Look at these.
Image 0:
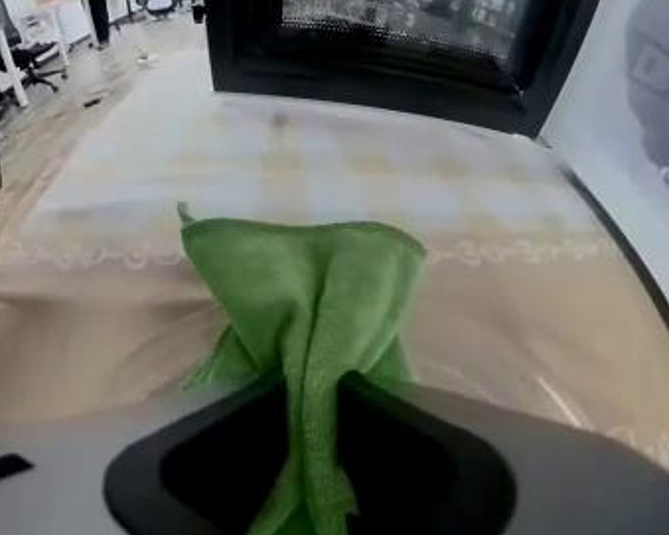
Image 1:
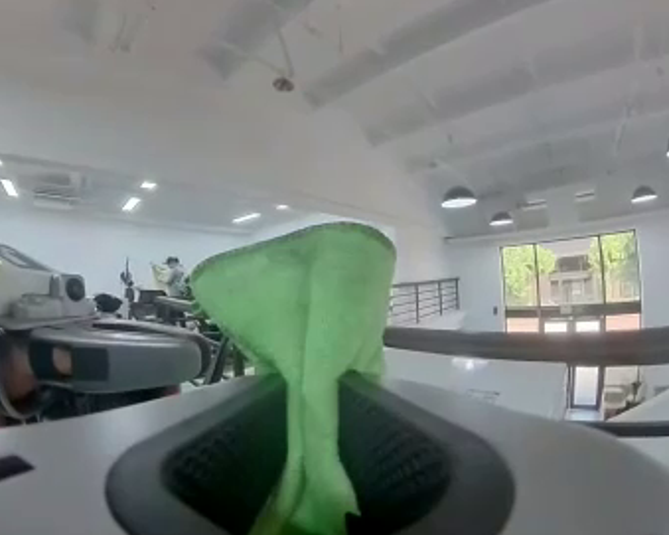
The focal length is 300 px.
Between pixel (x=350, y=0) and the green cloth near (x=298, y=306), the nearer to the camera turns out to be the green cloth near (x=298, y=306).
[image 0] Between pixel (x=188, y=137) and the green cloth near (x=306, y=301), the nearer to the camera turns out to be the green cloth near (x=306, y=301).
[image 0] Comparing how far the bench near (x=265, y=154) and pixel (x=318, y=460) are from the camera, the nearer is pixel (x=318, y=460).
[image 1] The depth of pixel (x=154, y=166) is 2446mm.
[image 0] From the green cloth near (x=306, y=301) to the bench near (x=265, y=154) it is 156mm.
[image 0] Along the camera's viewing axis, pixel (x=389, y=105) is 265mm out.
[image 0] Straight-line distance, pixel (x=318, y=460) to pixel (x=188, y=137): 258mm.
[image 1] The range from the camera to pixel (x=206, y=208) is 4399mm.
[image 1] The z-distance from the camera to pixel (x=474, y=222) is 5780mm.
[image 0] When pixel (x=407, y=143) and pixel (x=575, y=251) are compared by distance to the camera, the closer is pixel (x=575, y=251).
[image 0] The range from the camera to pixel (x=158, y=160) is 207mm.
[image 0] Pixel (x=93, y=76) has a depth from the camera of 2115mm.
